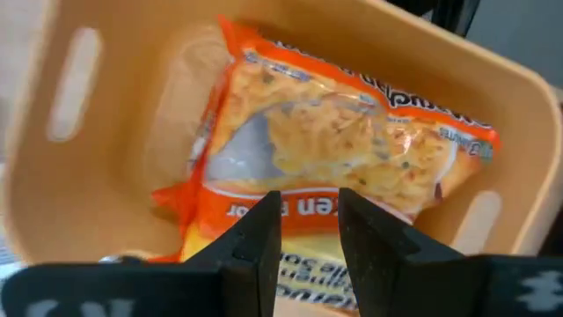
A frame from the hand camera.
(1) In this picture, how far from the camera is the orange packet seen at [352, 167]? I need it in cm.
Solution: 12.6 cm, roughly.
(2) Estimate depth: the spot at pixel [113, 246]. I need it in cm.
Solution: Maybe 13.5 cm.
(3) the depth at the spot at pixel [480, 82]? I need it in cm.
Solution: I'd estimate 12.7 cm.
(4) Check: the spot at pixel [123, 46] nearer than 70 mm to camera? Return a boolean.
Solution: false
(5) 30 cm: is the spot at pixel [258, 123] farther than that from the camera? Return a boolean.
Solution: false
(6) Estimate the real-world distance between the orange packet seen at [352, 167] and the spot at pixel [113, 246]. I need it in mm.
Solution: Around 118 mm, point to point.
